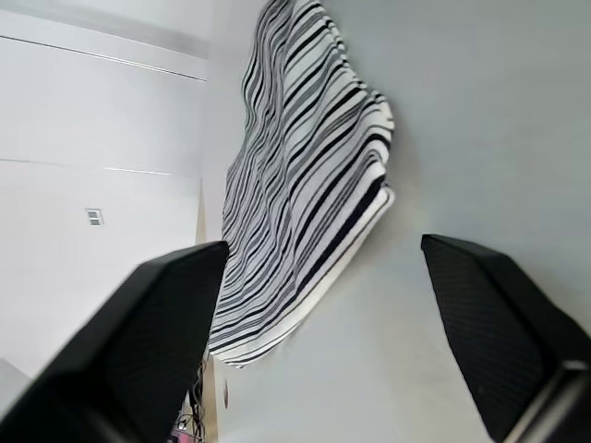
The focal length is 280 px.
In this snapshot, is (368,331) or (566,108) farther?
(368,331)

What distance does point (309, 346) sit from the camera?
19.3 cm

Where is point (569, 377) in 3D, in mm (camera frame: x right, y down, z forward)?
(44, 24, 46)

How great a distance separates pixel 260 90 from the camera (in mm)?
275

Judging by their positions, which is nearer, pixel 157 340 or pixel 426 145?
pixel 157 340

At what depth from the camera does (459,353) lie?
3.17 inches

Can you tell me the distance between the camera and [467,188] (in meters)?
0.103

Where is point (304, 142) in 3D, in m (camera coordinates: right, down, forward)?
(-0.001, -0.062, 0.184)

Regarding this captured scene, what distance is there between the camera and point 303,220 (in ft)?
0.567

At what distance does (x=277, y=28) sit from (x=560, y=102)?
0.223 meters

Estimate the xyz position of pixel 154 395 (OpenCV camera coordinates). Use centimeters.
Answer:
(-3.4, 3.5, 6.3)

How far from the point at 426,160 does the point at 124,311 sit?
11.7 centimetres

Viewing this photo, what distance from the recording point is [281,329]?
0.210 m

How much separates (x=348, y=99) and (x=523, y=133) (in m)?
0.086

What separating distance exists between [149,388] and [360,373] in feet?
0.376

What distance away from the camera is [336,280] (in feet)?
0.536

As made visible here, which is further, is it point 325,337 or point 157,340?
point 325,337

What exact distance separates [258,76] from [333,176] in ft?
0.622

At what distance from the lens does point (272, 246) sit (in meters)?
0.232

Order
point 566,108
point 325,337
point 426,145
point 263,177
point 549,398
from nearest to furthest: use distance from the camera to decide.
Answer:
point 549,398
point 566,108
point 426,145
point 325,337
point 263,177

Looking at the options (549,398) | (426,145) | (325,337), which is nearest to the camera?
(549,398)

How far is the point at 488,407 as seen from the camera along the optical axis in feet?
0.223

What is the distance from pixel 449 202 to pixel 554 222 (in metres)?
0.033
